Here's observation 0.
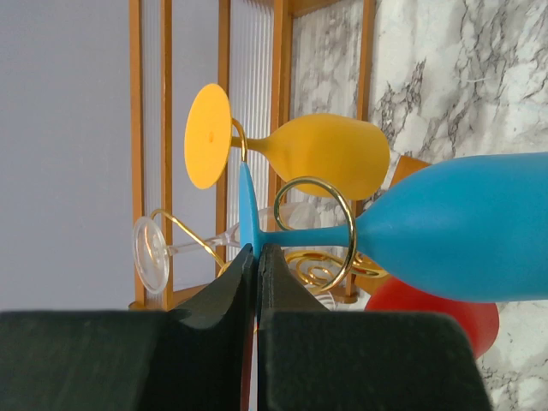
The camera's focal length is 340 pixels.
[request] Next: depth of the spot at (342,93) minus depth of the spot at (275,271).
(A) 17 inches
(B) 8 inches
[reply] (A) 17 inches
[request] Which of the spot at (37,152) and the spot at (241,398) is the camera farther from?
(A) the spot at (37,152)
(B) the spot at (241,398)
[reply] (A) the spot at (37,152)
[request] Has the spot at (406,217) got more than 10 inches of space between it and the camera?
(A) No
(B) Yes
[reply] (A) No
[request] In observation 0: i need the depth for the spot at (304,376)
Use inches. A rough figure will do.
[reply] 1 inch
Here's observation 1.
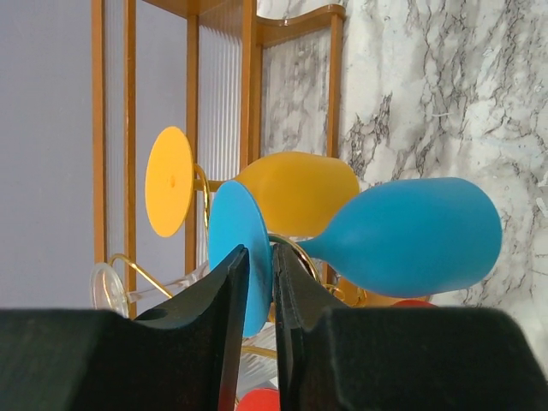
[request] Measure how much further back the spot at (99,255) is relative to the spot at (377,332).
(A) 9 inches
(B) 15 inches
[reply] (B) 15 inches
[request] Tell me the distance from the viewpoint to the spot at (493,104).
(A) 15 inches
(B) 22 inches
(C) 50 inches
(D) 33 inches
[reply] (A) 15 inches
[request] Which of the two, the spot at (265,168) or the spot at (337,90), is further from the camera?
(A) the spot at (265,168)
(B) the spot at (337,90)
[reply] (B) the spot at (337,90)
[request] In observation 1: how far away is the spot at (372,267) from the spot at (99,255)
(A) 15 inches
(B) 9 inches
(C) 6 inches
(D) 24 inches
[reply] (A) 15 inches
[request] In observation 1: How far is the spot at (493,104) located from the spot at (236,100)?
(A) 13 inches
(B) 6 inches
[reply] (A) 13 inches
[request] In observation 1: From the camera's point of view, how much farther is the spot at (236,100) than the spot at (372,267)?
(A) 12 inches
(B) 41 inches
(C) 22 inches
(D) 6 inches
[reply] (A) 12 inches
